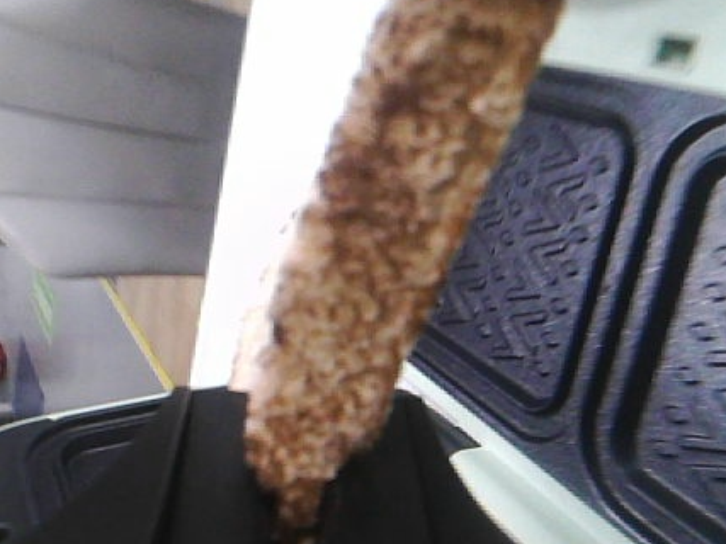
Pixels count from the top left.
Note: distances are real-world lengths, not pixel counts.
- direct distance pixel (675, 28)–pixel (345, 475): 21.6 cm
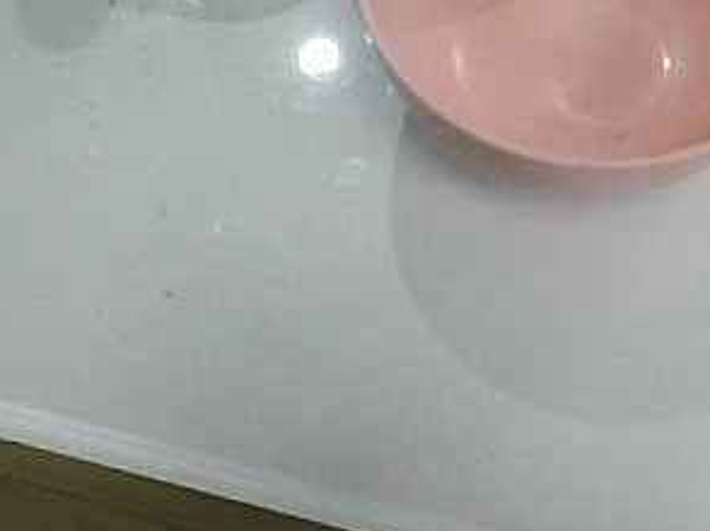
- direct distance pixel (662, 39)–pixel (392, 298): 11.5 cm
